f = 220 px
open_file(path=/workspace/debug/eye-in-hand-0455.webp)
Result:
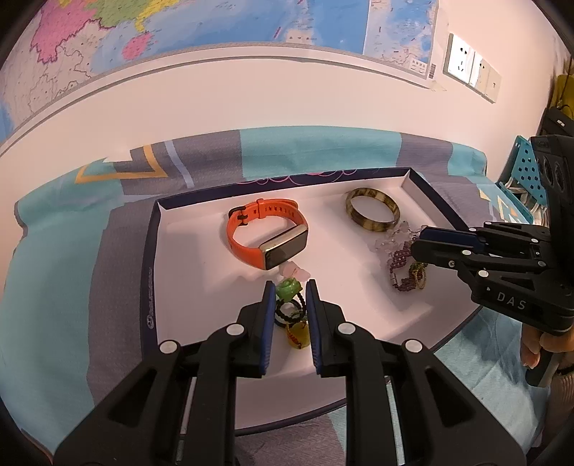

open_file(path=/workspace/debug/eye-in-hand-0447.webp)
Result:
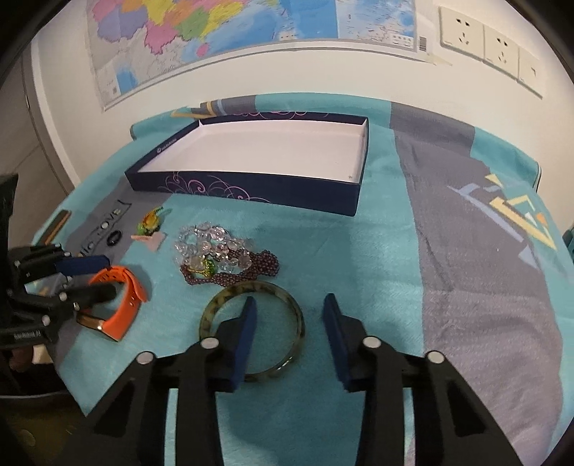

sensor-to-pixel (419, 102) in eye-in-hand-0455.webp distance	28 cm
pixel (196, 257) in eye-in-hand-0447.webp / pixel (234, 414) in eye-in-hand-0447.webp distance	11 cm
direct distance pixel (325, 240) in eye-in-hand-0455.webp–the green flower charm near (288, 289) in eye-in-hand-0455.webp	8 cm
